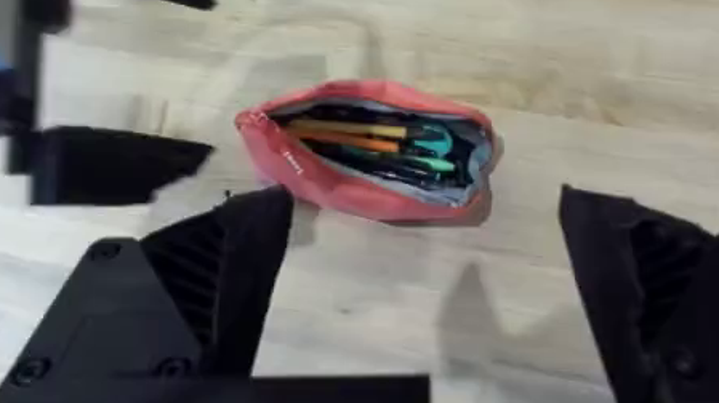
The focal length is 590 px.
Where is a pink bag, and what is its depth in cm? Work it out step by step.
Location: (324, 181)
Edge pixels: (236, 124), (490, 170)
Size in pixels = sqrt((490 - 236)^2 + (170 - 124)^2) = 258 px
True size: about 21.9 cm
Distance from the camera = focal length * true size / size in pixels = 590 * 21.9 / 258 = 50.1 cm
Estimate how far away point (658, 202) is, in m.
0.510
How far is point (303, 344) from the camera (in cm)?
52.1
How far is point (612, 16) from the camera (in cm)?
56.1
